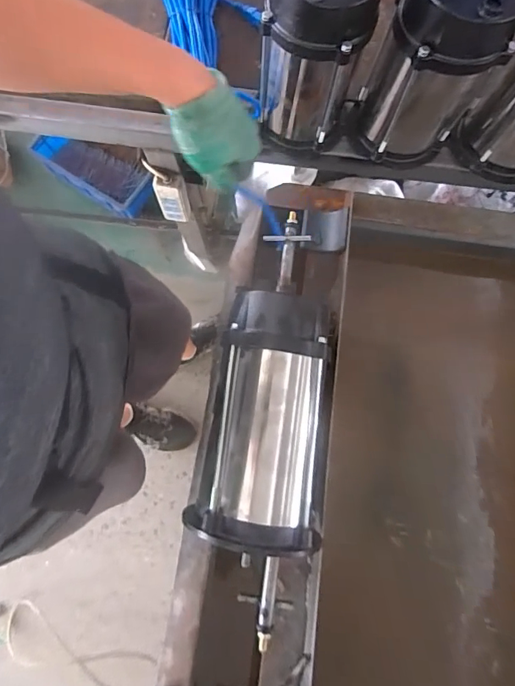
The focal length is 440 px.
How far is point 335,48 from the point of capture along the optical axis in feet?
1.337

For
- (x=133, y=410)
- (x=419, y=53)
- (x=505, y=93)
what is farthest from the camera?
(x=133, y=410)

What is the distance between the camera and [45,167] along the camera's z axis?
1254 mm

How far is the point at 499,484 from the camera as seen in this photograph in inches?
29.74

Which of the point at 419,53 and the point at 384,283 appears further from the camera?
the point at 384,283

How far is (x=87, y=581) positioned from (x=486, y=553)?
1.013m

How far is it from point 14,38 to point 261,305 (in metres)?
0.338

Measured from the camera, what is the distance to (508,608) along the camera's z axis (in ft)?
2.362

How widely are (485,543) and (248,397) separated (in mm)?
475

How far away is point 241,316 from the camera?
19.38 inches

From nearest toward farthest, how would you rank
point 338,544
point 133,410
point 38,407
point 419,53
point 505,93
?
point 38,407, point 419,53, point 505,93, point 338,544, point 133,410

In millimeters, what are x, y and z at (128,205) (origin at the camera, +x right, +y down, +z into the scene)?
(-403, -442, 1292)

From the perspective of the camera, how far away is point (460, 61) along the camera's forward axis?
41.1 cm

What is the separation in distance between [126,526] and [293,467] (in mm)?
953

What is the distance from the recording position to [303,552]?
0.460m

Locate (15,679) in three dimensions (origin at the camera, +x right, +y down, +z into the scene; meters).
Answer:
(-0.586, 0.773, 1.235)

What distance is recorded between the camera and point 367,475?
81.0cm

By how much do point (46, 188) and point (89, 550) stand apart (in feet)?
3.366

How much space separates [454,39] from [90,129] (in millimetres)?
521

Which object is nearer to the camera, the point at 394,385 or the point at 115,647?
the point at 394,385

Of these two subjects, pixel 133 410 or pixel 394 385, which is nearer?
pixel 394 385

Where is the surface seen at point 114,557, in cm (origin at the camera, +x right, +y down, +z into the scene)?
(-38.2, 53.3, 129.2)

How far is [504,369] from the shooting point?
0.788 metres
